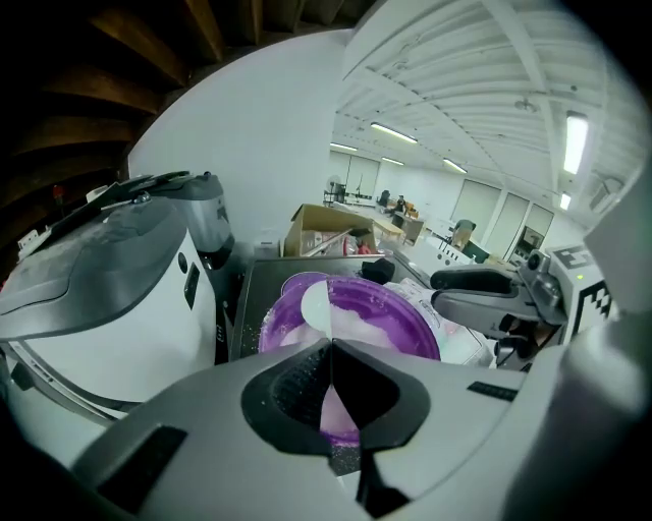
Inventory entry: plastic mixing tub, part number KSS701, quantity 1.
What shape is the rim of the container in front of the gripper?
Round

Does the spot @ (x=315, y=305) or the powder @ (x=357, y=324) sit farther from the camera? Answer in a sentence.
The more distant is the powder.

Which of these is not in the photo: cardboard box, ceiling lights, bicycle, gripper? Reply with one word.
Bicycle

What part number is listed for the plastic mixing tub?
The part number listed is KSS701.

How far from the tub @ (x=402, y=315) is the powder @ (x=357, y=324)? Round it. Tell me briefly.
Approximately 6 centimetres.

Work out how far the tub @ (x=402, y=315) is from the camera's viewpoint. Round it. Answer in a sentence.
I'd estimate 17 centimetres.

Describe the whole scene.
A gripper with black fingers reaches toward a purple tub holding a pale powder, which sits on a grey surface. An open cardboard box is behind the tub, and grey and white machines are on either side. The background is a bright room with white walls, a white ceiling and long lights.

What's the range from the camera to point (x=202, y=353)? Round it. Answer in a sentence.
I'd estimate 29 centimetres.

